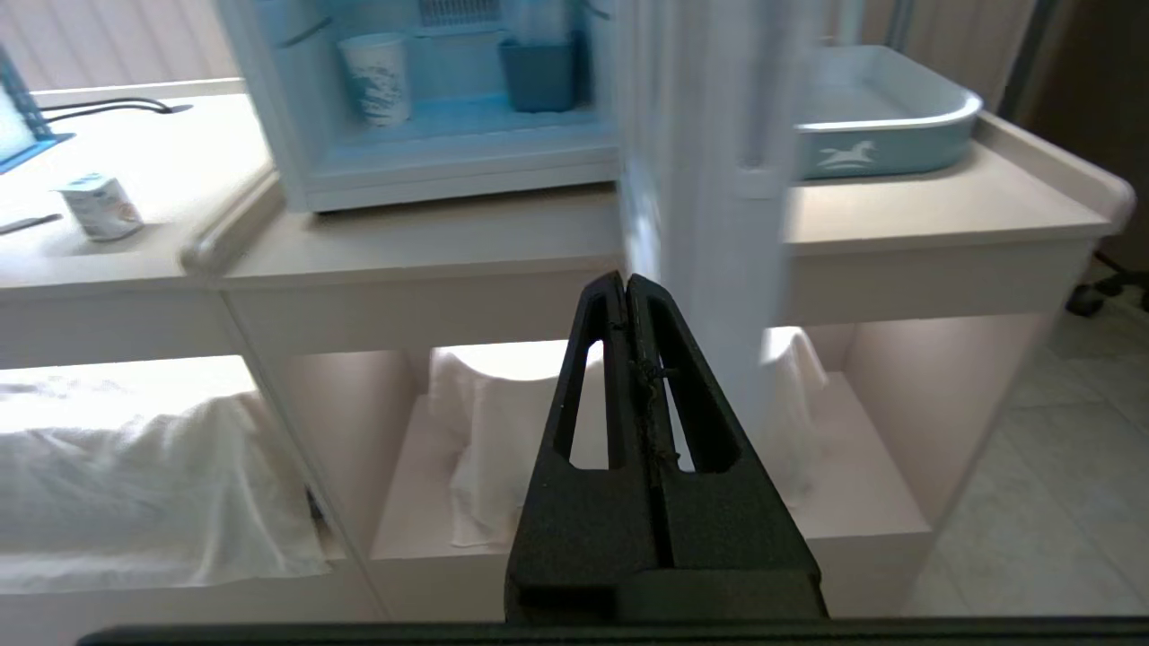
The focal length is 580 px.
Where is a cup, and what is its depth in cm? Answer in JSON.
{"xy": [372, 52], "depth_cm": 63.4}
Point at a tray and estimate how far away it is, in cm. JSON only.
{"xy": [907, 104], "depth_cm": 75.9}
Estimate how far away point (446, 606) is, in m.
0.922
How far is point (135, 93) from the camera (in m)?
1.074
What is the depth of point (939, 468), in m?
0.801
